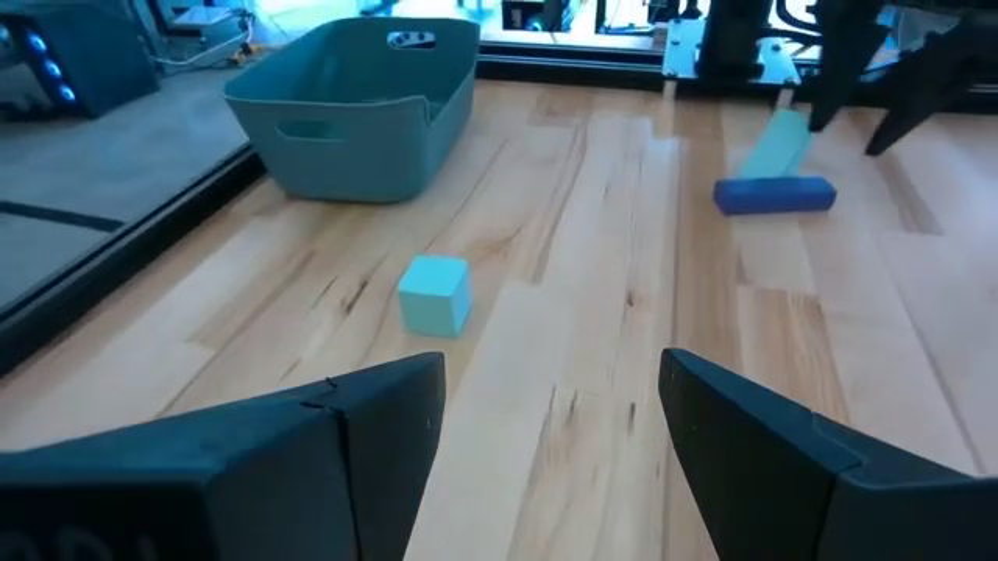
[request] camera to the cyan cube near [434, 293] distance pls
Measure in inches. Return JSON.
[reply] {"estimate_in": 9.8}
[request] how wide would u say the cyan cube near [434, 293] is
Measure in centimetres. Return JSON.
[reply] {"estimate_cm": 3.8}
